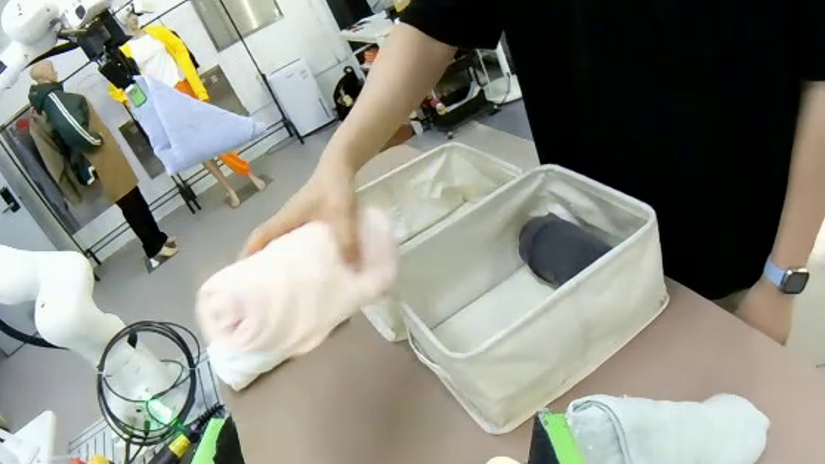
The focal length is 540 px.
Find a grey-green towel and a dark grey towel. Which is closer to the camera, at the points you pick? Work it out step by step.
Grey-green towel: pixel (671, 436), depth ≈ 34.9 cm
Dark grey towel: pixel (561, 247), depth ≈ 65.1 cm
Compare the depths: 34.9 < 65.1
Answer: grey-green towel
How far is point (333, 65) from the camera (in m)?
4.647
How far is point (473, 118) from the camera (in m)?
3.322
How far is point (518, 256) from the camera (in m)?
0.750
